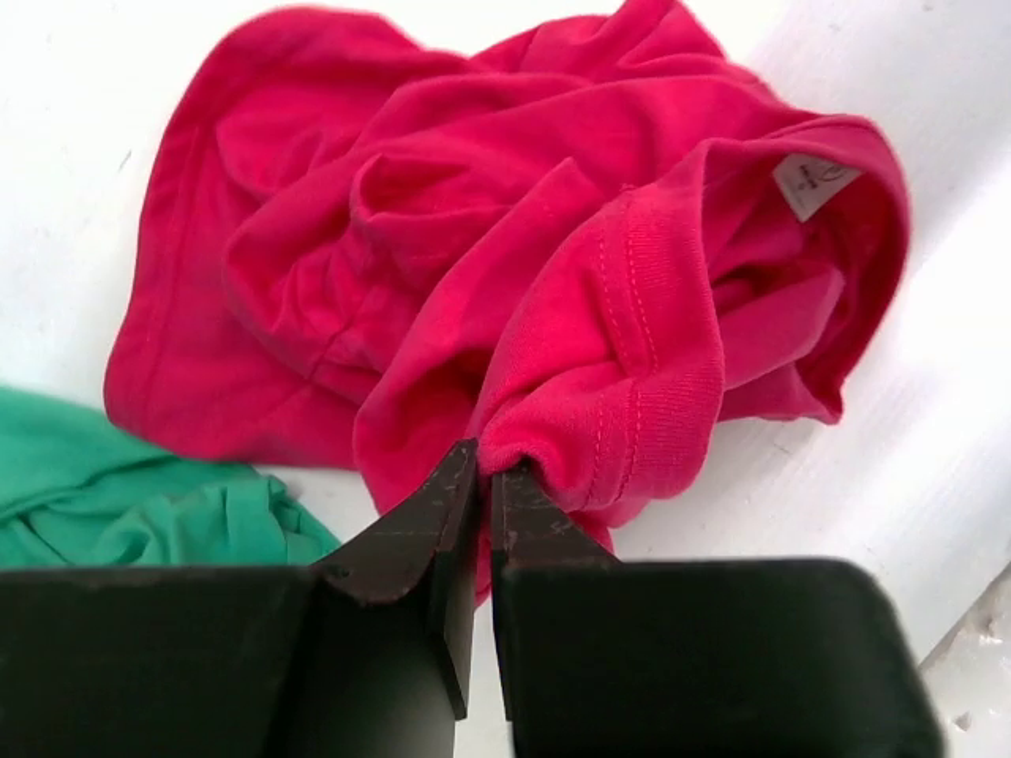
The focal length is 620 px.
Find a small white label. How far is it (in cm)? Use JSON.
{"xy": [809, 180], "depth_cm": 21.2}
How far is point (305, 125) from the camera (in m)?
0.26
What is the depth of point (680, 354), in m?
0.13
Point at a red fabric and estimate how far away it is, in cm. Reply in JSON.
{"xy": [531, 245], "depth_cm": 17.8}
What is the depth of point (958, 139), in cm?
25.3
